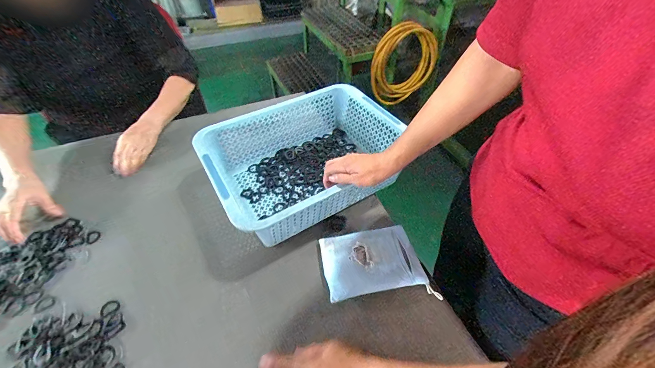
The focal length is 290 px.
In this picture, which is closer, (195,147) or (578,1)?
(578,1)

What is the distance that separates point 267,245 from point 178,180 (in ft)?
0.987

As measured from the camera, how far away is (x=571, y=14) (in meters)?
0.298

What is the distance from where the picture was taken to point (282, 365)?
0.403 m

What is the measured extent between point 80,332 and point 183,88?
632 millimetres

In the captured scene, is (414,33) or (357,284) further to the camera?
(414,33)

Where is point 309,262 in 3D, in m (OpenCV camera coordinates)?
(-0.034, 0.143, 0.525)

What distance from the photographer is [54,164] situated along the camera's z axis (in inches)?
28.71

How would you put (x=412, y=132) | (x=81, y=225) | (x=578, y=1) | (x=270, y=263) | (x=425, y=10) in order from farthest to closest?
(x=425, y=10), (x=81, y=225), (x=270, y=263), (x=412, y=132), (x=578, y=1)

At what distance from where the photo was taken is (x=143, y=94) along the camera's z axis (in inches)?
40.01

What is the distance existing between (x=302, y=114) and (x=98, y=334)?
0.563 meters

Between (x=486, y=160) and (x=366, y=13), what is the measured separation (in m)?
2.410

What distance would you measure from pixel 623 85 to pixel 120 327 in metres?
0.713

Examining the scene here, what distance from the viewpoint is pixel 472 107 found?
0.397 metres

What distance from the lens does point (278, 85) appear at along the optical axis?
6.745ft

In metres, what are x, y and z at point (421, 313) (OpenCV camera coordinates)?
(0.152, 0.208, 0.463)

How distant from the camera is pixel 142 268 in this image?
1.692 feet

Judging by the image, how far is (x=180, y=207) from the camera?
61.3 cm

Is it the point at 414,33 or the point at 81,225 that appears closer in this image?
the point at 81,225

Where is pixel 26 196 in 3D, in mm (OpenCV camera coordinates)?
(-597, 25, 570)

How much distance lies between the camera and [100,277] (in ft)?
1.638

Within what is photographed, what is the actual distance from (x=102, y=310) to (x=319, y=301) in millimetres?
352

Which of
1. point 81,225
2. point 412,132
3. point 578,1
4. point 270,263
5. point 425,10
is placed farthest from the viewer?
point 425,10
